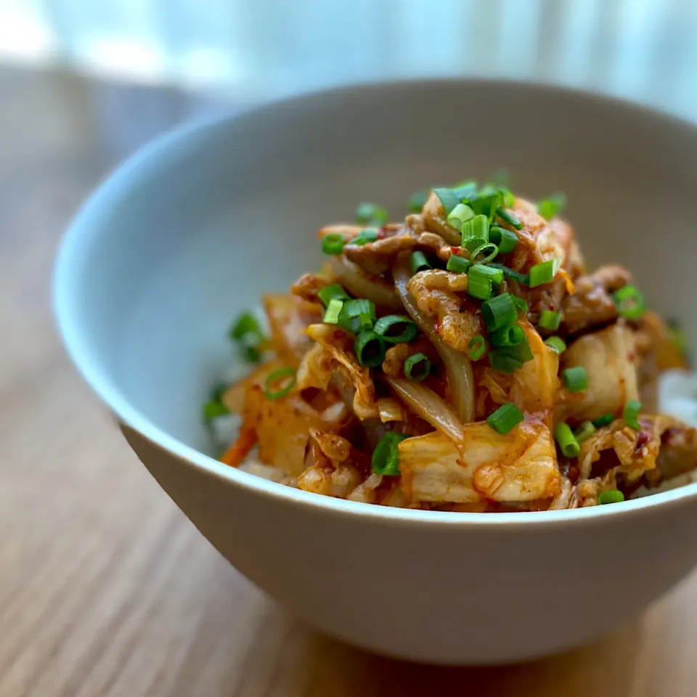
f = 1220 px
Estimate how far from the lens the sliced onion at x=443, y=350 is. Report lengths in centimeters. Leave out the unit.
26.6
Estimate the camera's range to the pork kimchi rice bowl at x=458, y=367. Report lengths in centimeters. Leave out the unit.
26.5
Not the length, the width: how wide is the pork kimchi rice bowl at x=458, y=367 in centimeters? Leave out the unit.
10.0
